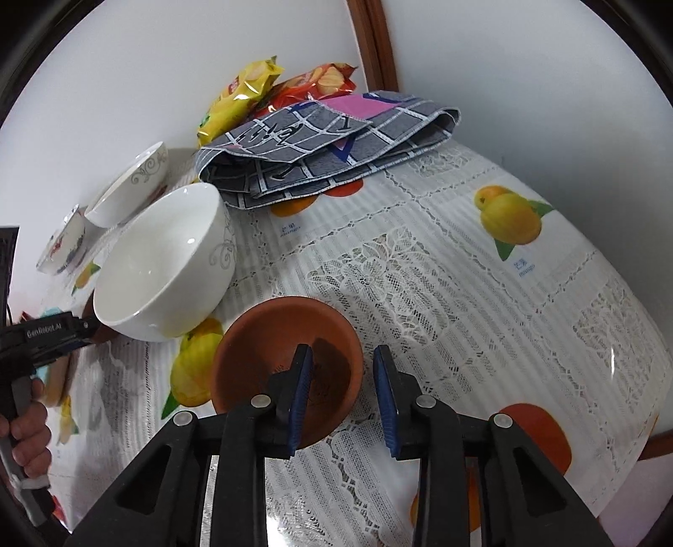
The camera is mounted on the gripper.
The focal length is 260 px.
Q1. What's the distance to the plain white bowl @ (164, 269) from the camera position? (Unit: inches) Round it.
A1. 7in

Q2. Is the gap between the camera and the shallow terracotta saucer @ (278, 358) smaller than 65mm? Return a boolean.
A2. false

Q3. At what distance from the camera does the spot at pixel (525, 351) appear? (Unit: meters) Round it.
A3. 0.11m

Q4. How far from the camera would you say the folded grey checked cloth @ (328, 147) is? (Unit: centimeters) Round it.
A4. 22cm

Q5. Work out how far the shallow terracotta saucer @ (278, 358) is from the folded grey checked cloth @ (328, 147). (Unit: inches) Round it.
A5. 8in

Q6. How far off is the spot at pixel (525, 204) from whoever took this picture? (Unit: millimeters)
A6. 163mm

